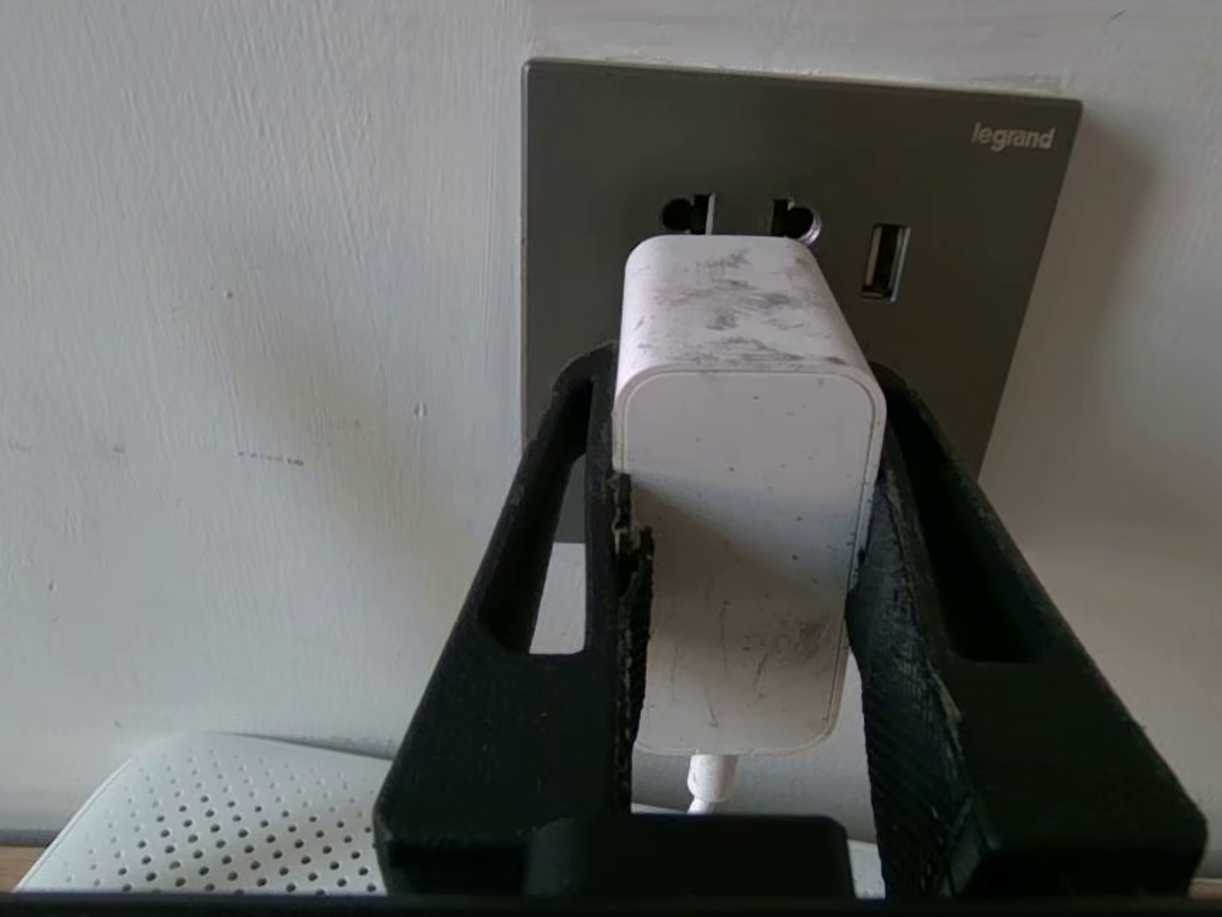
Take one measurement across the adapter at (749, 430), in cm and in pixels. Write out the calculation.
Physical span ≈ 7.1 cm
Opposite edges: (741, 754), (754, 236)
Span in pixels = √((754 − 741)² + (754 − 236)²) = 518 px
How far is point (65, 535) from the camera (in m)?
0.194
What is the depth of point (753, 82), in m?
0.148
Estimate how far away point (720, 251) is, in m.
0.130
